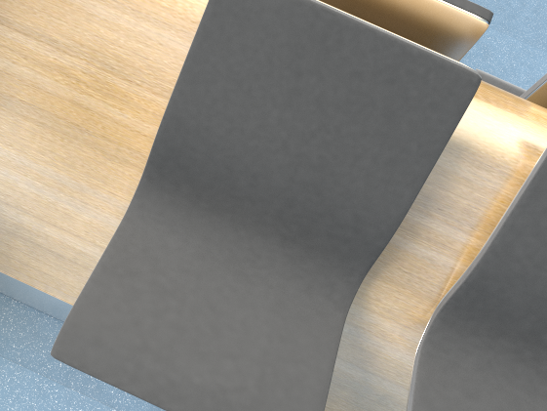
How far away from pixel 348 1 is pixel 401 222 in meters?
0.46

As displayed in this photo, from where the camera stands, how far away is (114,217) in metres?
1.83

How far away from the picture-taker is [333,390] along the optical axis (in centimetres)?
195

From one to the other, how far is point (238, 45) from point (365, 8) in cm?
33

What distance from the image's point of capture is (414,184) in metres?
1.62

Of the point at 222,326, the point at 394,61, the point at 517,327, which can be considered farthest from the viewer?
the point at 517,327

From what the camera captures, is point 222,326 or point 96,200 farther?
point 96,200

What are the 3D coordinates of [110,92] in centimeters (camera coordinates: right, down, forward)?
(-32, -23, 169)

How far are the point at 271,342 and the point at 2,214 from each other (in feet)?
2.21

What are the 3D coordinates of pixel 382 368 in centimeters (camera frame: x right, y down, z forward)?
(23, 35, 190)

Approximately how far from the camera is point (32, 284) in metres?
1.94

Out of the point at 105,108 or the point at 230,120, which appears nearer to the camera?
the point at 230,120

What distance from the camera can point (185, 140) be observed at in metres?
1.64

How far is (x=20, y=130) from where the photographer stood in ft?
5.79

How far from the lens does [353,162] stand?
1611mm

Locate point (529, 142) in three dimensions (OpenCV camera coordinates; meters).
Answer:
(0.47, -0.12, 1.65)

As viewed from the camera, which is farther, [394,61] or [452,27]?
[452,27]

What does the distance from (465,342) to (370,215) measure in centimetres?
35

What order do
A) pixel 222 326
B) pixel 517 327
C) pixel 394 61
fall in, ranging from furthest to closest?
pixel 517 327, pixel 222 326, pixel 394 61

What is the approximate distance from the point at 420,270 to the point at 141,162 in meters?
0.60

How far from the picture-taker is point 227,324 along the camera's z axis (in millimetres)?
1647

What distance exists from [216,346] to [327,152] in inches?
16.1

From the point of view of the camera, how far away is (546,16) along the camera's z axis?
3405mm
